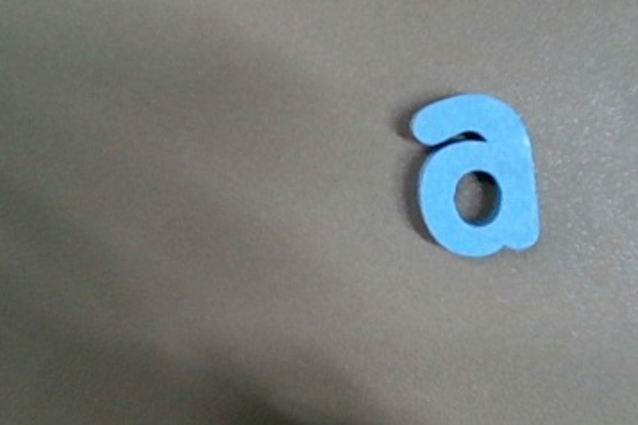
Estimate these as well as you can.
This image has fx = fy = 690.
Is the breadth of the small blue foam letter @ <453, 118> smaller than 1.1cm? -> no
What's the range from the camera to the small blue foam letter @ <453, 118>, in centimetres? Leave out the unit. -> 14.0
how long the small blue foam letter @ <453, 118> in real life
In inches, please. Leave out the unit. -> 1.3
